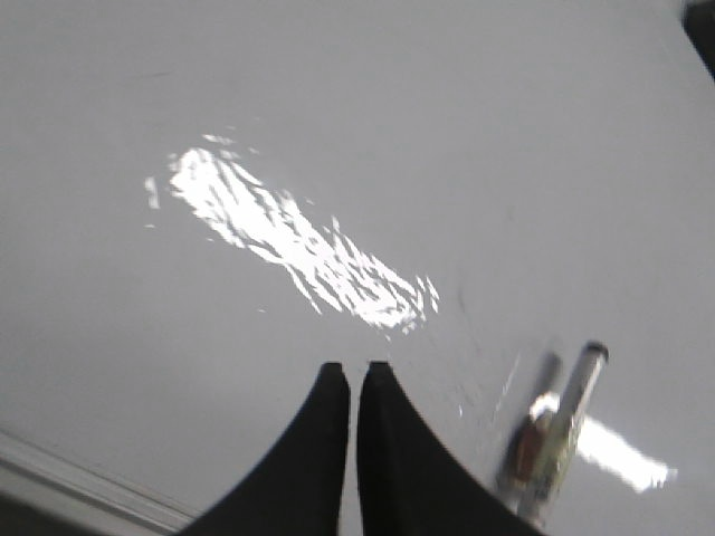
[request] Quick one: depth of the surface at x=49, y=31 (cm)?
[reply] 21.4 centimeters
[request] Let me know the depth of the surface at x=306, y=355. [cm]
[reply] 24.9 centimeters
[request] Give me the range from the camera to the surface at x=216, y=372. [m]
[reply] 0.226 meters
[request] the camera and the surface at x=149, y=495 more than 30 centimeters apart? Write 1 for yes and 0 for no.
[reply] 0
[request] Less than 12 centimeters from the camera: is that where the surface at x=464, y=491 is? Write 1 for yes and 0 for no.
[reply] 1
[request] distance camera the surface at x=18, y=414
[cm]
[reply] 18.6 centimeters
